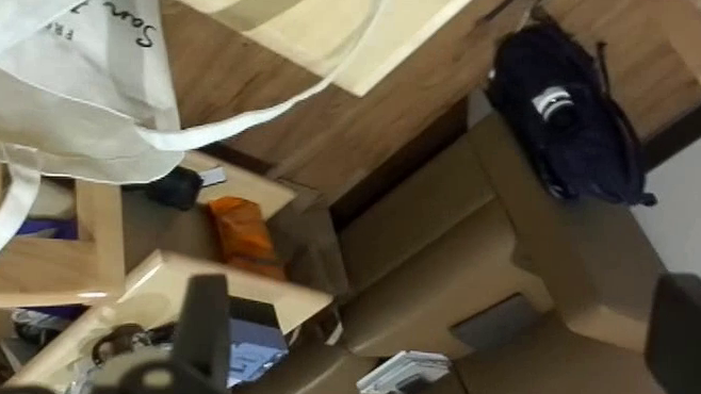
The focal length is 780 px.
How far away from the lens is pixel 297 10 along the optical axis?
0.63 meters

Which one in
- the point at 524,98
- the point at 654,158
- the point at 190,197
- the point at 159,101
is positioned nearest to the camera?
the point at 159,101

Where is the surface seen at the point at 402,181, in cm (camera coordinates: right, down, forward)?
(13.9, -4.2, 216.5)

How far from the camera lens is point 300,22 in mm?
637

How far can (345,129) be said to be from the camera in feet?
6.27

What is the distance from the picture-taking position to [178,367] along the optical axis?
0.12 metres

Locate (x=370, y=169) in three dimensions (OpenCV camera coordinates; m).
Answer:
(0.049, -0.071, 2.076)

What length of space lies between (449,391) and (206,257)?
80.6 cm

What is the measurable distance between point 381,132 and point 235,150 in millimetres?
373

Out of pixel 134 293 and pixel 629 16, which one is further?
pixel 629 16

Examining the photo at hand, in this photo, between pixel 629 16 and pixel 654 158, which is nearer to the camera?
pixel 629 16

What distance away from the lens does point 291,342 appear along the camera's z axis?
199.9cm

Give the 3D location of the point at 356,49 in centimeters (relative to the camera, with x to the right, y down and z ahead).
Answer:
(0.4, -12.5, 67.0)

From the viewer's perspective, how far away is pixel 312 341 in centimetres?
197.9

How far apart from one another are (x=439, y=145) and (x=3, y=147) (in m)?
1.55

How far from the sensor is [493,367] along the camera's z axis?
2038 mm

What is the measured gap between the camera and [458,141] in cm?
201.8

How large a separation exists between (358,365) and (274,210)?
446 mm

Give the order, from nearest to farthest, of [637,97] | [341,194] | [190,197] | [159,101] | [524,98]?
[159,101] → [190,197] → [524,98] → [341,194] → [637,97]

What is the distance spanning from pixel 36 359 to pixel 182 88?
655 millimetres

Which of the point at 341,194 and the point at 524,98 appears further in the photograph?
the point at 341,194

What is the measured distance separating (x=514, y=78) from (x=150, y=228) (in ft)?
2.92

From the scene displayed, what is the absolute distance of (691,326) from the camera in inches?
5.84
